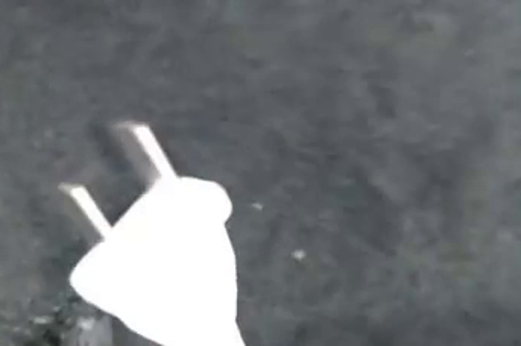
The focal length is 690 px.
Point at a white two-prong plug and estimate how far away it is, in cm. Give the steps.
Location: (164, 273)
Edges: (126, 326), (229, 199)
Apparent span = √((229 − 126)² + (326 − 199)²) = 164 px
Physical span ≈ 2.6 cm
Depth = focal length × physical span / apparent span = 690 × 2.6 / 164 = 10.9 cm
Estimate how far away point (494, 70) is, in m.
0.099
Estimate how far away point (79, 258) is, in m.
0.112
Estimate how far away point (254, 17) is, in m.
0.095
